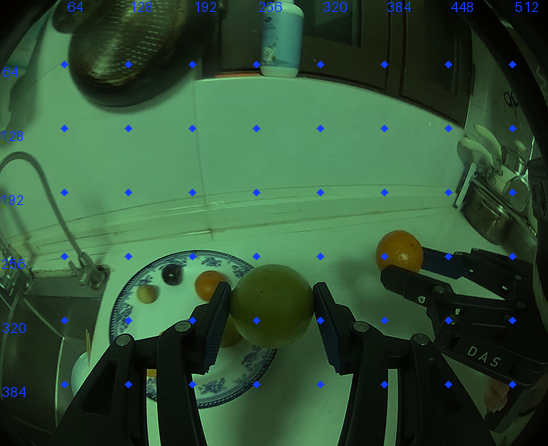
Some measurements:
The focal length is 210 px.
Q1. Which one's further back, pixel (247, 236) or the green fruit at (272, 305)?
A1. pixel (247, 236)

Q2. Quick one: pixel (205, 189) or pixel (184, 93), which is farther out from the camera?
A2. pixel (205, 189)

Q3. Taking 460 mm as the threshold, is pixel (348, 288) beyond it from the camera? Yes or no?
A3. no

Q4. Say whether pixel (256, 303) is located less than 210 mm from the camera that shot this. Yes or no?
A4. yes

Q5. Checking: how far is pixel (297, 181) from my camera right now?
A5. 352 mm

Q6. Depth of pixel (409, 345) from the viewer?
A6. 61 mm

